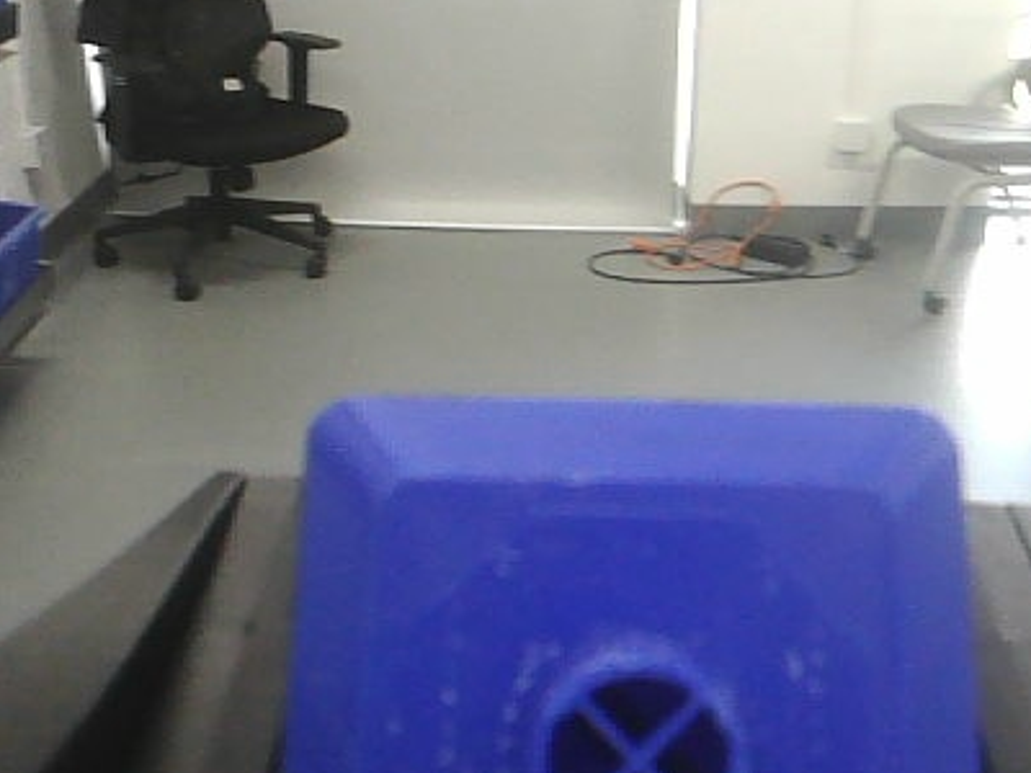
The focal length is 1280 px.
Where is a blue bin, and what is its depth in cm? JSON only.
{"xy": [635, 694], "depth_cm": 7.5}
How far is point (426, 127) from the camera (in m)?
3.277
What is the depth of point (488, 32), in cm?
320.3
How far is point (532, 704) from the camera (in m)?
0.074
